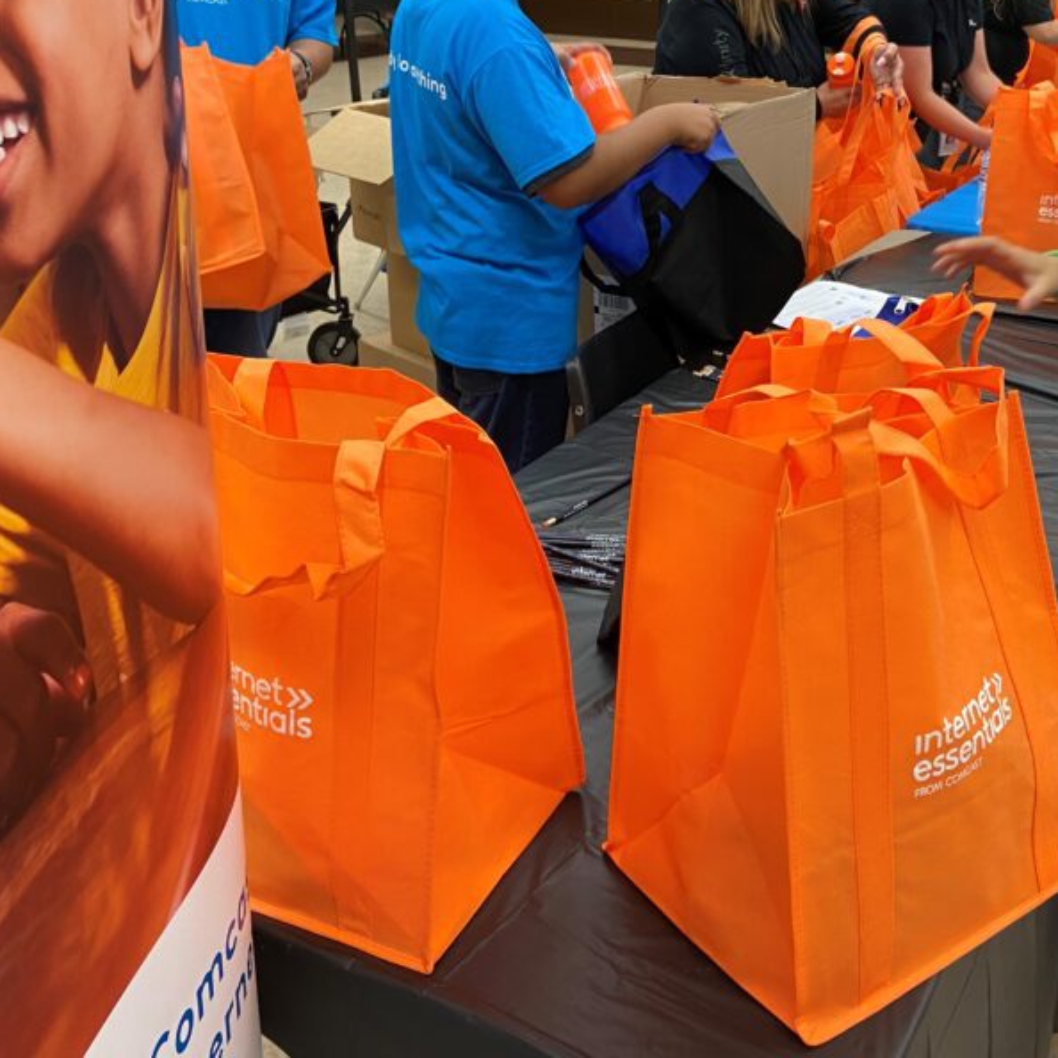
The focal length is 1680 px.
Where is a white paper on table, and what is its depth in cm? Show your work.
Position in the image: (834, 303)
Opposite edges: (781, 309), (891, 296)
Span in the image = sqrt((891 - 781)^2 + (309 - 296)^2) = 111 px
True span ≈ 16.8 cm
Distance = focal length * true span / span in the image = 1680 * 16.8 / 111 = 254.3 cm
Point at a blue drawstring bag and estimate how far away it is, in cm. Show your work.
Position in the image: (695, 248)
Opposite edges: (618, 189), (779, 310)
Span in the image = sqrt((779 - 618)^2 + (310 - 189)^2) = 201 px
True span ≈ 29.9 cm
Distance = focal length * true span / span in the image = 1680 * 29.9 / 201 = 249.9 cm
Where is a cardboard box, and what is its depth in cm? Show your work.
Position in the image: (750, 130)
Opposite edges: (631, 72), (809, 171)
Span in the image = sqrt((809 - 631)^2 + (171 - 72)^2) = 204 px
True span ≈ 35.8 cm
Distance = focal length * true span / span in the image = 1680 * 35.8 / 204 = 294.8 cm
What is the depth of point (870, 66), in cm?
332.9
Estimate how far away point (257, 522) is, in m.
1.430
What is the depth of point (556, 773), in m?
1.608
